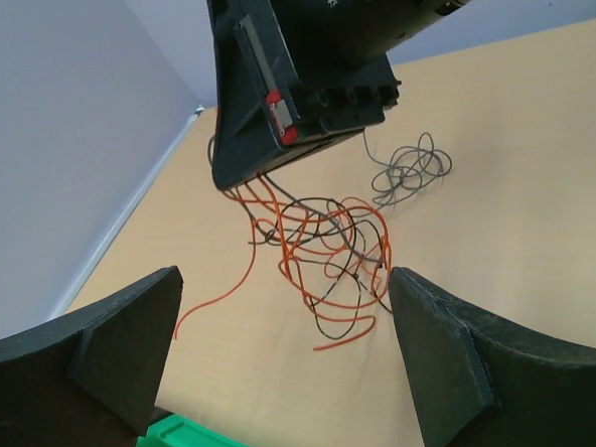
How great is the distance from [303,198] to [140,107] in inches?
15.88

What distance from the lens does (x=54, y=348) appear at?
7.5 centimetres

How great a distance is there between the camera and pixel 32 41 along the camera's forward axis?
55.4cm

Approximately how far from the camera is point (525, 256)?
0.31 meters

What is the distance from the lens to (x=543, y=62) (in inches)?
17.16

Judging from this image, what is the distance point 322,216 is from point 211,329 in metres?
0.17

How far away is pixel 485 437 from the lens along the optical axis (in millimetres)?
75

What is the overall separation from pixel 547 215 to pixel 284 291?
0.802 feet

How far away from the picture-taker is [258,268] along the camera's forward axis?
0.44 meters

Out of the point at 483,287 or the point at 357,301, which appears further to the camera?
the point at 357,301

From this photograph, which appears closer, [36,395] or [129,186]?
[36,395]

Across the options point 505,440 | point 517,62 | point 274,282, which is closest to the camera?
point 505,440

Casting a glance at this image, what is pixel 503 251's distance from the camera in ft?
1.05

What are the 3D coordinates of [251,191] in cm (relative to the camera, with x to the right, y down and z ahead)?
(-6.1, -4.1, 51.4)

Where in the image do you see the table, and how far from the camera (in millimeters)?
(518, 185), 352 millimeters

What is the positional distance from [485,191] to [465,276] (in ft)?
0.30

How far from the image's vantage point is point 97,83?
63.2 cm

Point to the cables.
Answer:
(327,256)

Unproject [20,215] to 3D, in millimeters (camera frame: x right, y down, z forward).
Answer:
(-384, -10, 542)
